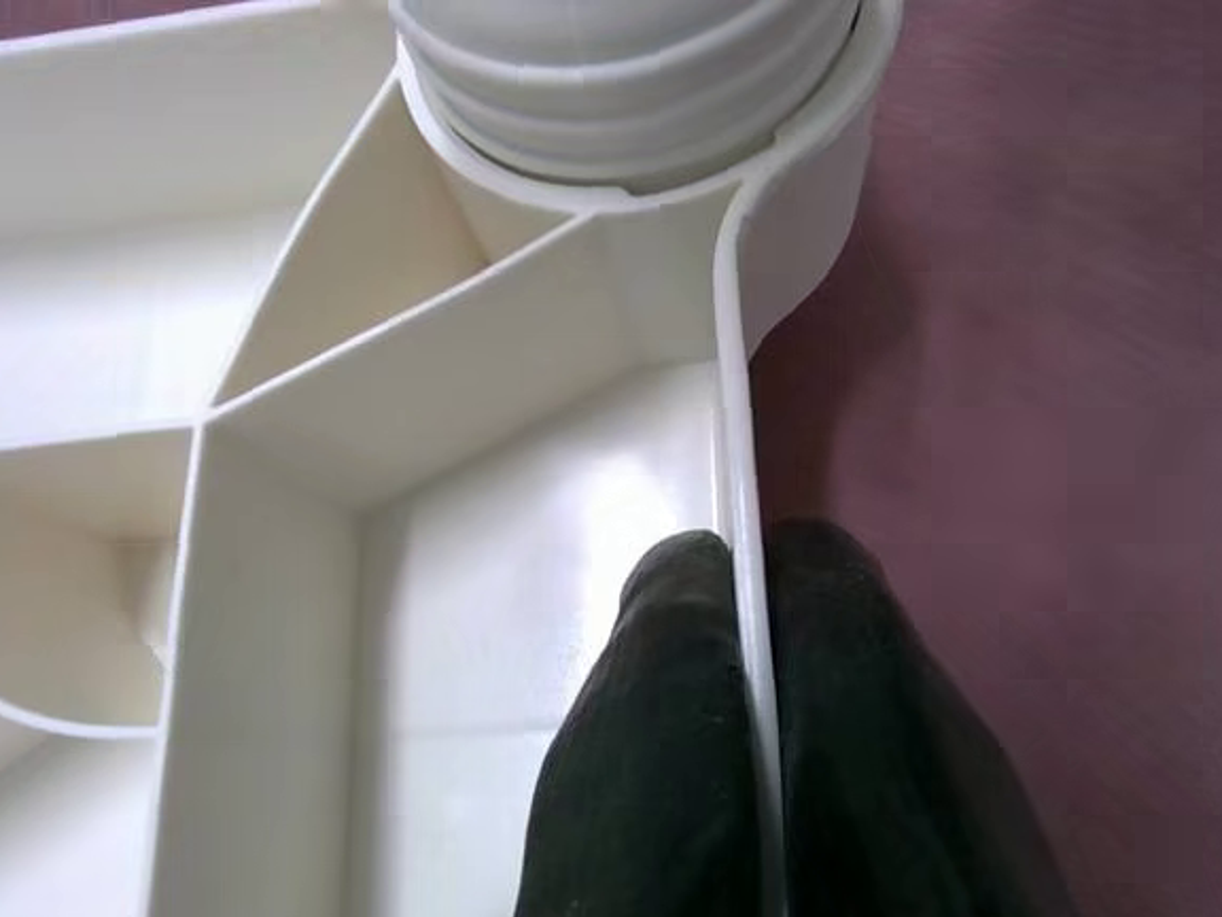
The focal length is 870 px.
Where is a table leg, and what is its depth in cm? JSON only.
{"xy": [620, 88], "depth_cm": 8.4}
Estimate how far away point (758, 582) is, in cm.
7.2
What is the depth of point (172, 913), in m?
0.098
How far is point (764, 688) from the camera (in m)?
0.066
